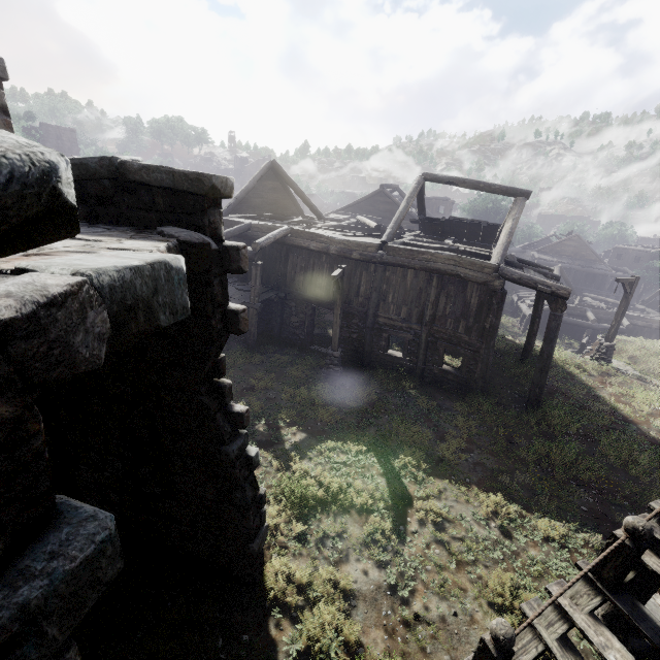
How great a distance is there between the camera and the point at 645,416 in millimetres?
13141

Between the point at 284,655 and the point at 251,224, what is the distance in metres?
15.6

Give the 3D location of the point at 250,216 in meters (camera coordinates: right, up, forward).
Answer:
(-4.68, 6.67, 19.31)

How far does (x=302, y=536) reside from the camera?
7.45m

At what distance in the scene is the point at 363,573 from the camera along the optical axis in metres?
6.89

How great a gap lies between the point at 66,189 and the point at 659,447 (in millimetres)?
16700

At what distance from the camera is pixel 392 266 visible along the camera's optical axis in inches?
549

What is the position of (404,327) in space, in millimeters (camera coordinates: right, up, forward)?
(3260, 112, 14391)

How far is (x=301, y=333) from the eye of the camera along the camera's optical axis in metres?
16.7

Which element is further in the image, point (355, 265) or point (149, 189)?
point (355, 265)

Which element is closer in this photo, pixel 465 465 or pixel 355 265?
pixel 465 465

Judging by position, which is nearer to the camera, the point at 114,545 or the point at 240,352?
the point at 114,545

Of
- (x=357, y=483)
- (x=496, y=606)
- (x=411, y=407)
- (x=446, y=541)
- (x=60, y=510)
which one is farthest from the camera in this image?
(x=411, y=407)

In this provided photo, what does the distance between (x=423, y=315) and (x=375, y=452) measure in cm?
627

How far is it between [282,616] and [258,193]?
19.8 meters

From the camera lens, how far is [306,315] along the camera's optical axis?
1623cm

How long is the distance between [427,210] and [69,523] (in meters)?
44.6

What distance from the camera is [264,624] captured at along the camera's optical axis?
5703 mm

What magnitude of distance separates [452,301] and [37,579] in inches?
533

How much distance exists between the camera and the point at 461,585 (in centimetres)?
683

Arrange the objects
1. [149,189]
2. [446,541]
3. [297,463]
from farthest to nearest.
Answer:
[297,463] > [446,541] > [149,189]

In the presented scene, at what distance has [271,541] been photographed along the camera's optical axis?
7.20 m

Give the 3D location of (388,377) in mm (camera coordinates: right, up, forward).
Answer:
(2453, -2018, 13891)
